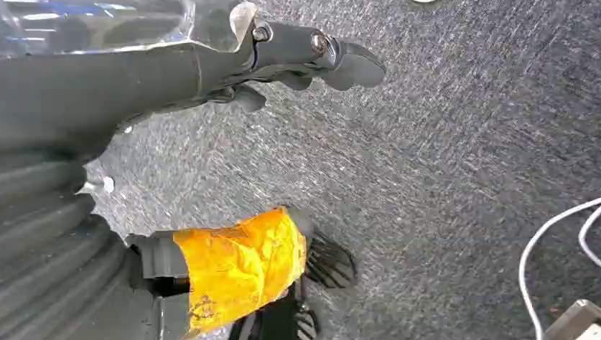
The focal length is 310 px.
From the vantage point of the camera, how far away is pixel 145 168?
920mm

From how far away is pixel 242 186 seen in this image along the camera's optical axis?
777 millimetres

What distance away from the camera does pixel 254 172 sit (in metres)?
0.758

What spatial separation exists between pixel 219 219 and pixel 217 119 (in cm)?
26.2

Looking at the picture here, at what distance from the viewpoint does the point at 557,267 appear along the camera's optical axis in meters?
0.519

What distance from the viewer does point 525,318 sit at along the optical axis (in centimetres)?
54.6

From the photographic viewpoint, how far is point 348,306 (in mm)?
690

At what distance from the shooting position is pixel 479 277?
1.877 ft

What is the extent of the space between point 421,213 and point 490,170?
0.479 ft

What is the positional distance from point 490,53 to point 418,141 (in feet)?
0.633

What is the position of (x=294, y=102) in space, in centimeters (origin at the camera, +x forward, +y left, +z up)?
(69.5, 1.3, 15.3)

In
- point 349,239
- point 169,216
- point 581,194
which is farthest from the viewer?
point 169,216

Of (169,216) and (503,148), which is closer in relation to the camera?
(503,148)

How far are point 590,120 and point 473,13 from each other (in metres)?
0.261

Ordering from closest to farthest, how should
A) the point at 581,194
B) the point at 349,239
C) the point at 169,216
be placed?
the point at 581,194
the point at 349,239
the point at 169,216

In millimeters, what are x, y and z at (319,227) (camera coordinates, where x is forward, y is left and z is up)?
(699, -44, -131)

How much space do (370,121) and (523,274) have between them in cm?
39.2

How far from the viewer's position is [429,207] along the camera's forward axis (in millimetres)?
598

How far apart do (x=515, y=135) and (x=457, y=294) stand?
0.319m

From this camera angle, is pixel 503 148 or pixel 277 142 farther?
pixel 277 142

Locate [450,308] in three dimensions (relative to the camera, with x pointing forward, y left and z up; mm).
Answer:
(599, -297, -274)

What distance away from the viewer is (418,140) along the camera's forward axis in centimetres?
59.4
